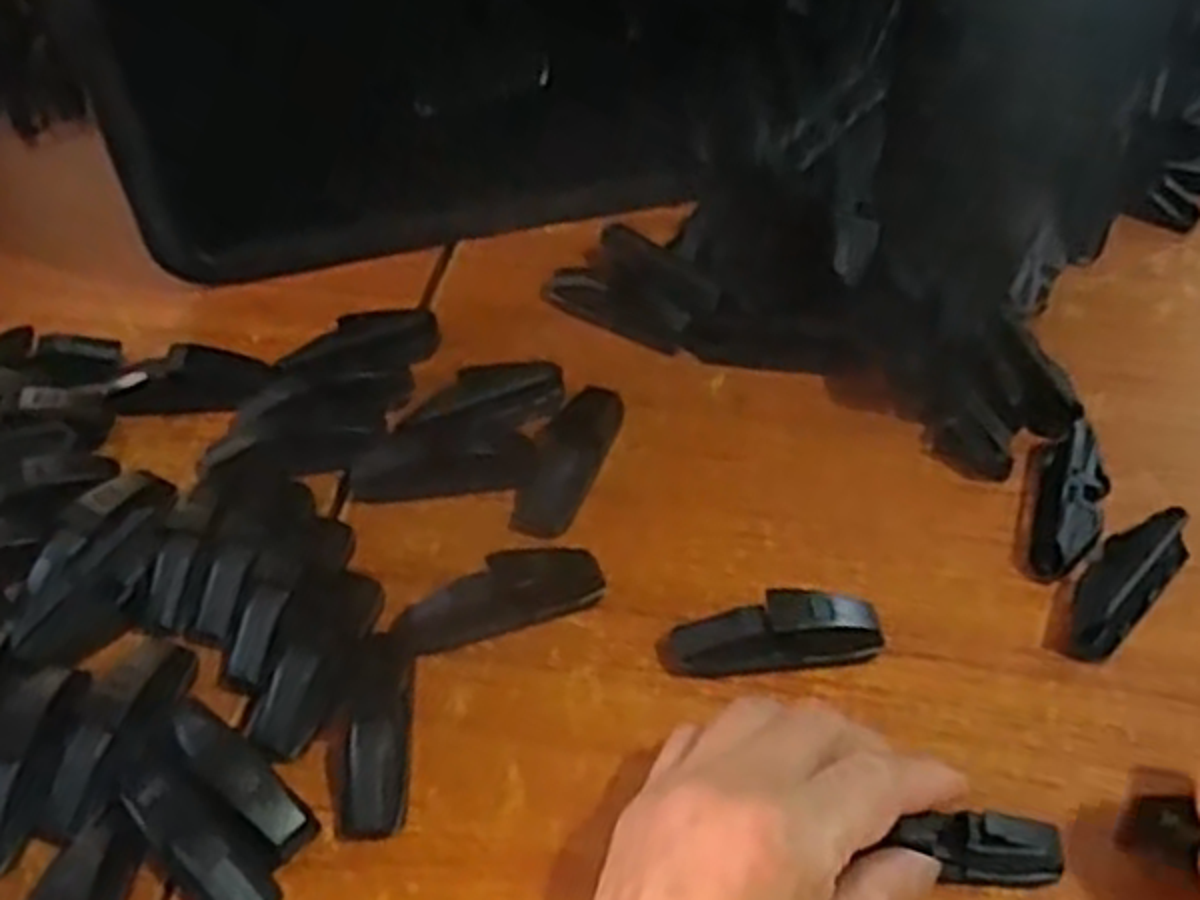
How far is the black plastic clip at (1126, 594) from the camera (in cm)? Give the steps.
Edge pixels: (1182, 507), (1068, 656)
True size ≈ 6.9 cm
Size in pixels = √((1182 - 1068)² + (656 - 507)²) = 188 px
Focal length ≈ 1210 px
Distance from the camera = focal length × true size / size in pixels = 1210 × 6.9 / 188 = 44.4 cm
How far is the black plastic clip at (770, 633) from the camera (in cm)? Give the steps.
Edge pixels: (657, 644), (880, 620)
True size ≈ 7.9 cm
Size in pixels = √((880 - 657)² + (644 - 620)²) = 224 px
Distance from the camera = focal length × true size / size in pixels = 1210 × 7.9 / 224 = 42.7 cm
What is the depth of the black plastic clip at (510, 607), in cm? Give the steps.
Edge pixels: (389, 629), (598, 564)
True size ≈ 7.9 cm
Size in pixels = √((598 - 389)² + (629 - 564)²) = 219 px
Distance from the camera = focal length × true size / size in pixels = 1210 × 7.9 / 219 = 43.6 cm
